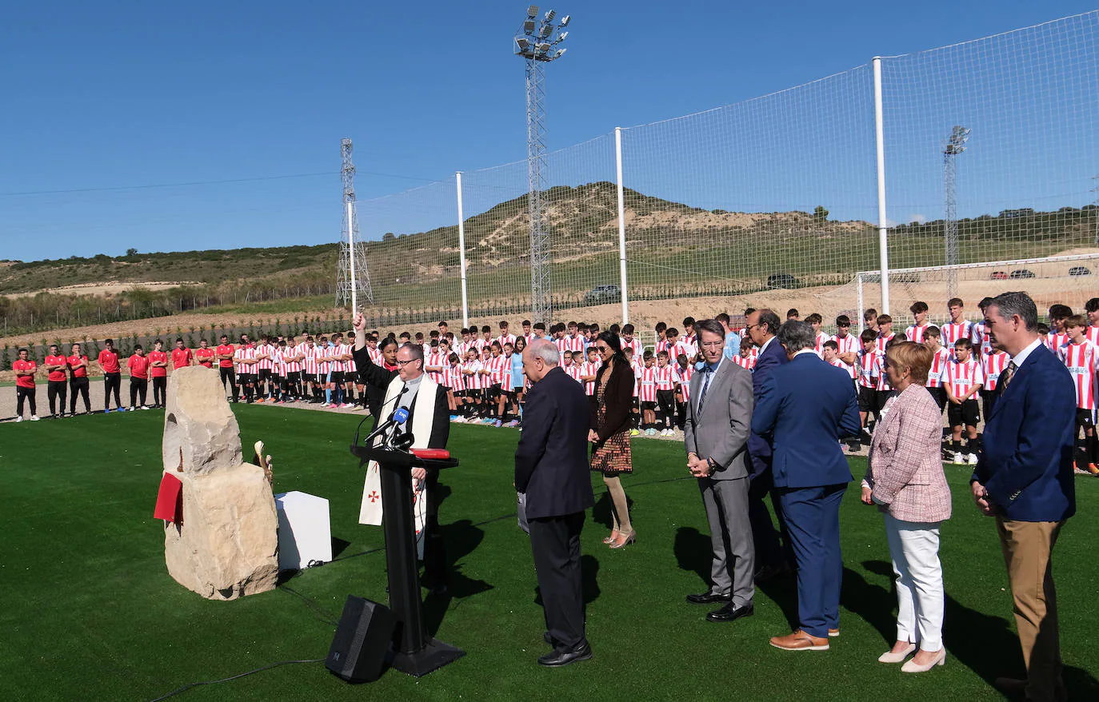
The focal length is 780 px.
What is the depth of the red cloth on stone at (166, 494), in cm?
566.8
